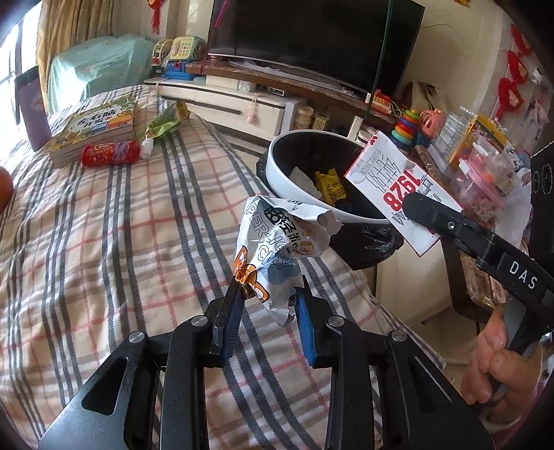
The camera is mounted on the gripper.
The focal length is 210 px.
> I'm trying to figure out if point (247, 104) or point (385, 168) is closer to the camera. Which?
point (385, 168)
> what is distance of point (415, 197) to the camera
11.2 centimeters
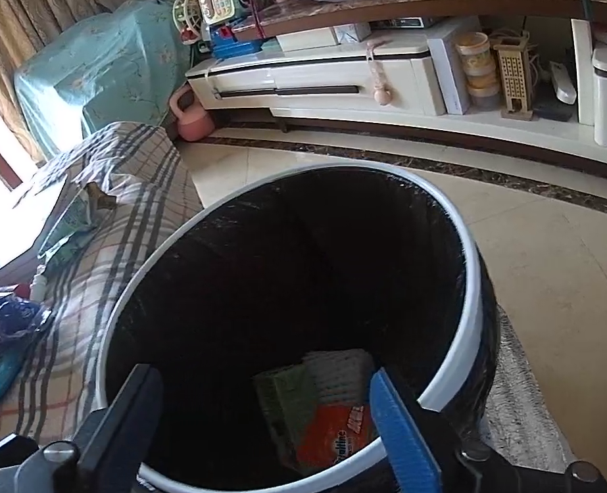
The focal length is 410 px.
> I'm trying to figure out if point (490, 368) or point (232, 143) is closer to the camera. Which?
point (490, 368)
> what is distance of point (198, 45) to the camera
161.5 centimeters
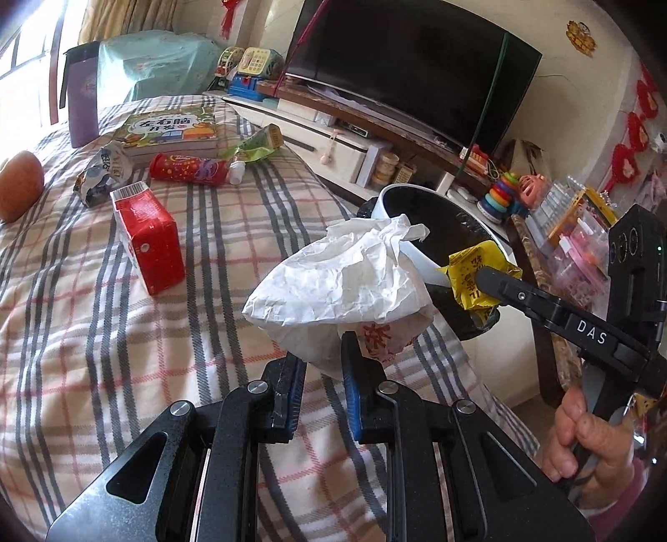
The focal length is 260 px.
> I'm trying to figure out if point (456, 104) or point (489, 295) is closer to the camera. Which?
point (489, 295)
> what is distance of point (129, 390) to the camera
10.8 centimeters
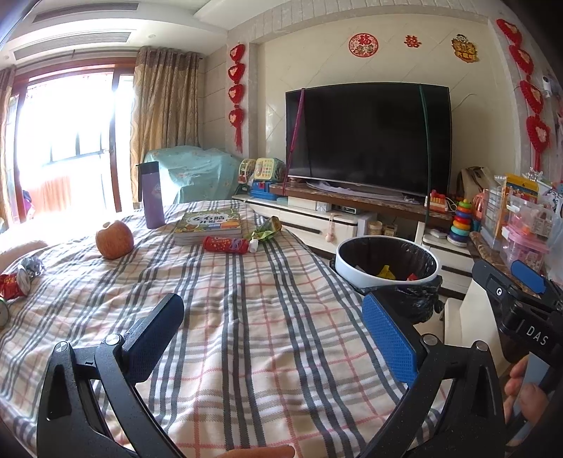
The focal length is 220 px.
> I'm trying to figure out if point (403, 225) or point (198, 314) is closer to the camera. Which?
point (198, 314)
> what is distance of point (141, 118) to the camera
190.5 centimeters
